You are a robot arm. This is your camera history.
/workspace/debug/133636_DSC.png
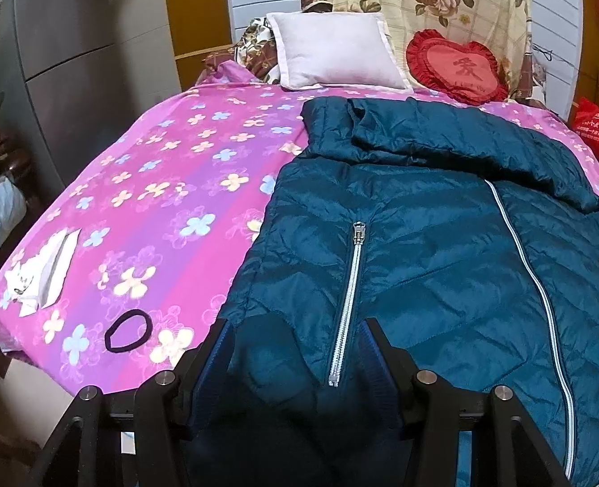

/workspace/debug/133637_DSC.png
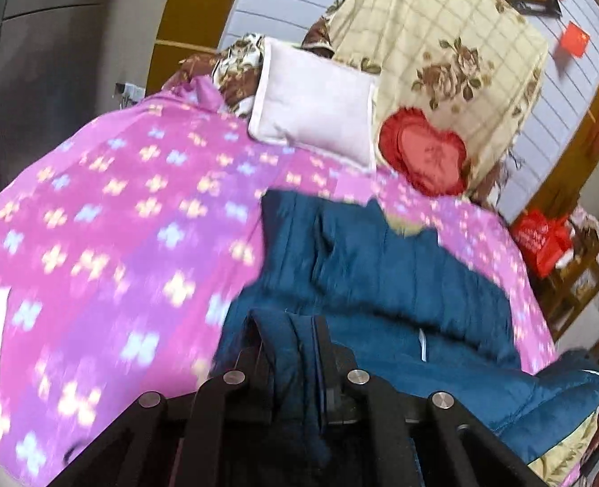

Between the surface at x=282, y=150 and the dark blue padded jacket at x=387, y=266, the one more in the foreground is the dark blue padded jacket at x=387, y=266.
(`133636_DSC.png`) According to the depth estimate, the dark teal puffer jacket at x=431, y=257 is 20.8 centimeters from the camera.
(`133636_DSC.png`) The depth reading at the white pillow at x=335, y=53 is 68.8 centimeters.
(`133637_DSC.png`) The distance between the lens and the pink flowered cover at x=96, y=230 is 30.7 centimeters.
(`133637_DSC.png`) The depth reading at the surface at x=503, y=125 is 82.9 centimeters.
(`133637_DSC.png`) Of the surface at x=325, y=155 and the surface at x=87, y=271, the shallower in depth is the surface at x=87, y=271.
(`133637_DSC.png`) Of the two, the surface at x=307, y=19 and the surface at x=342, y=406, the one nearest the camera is the surface at x=342, y=406.
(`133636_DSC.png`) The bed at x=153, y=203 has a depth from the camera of 33.1 centimeters.
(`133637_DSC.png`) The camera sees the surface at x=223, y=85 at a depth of 77.2 centimeters.
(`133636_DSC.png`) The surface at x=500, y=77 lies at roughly 77.7 centimeters from the camera.
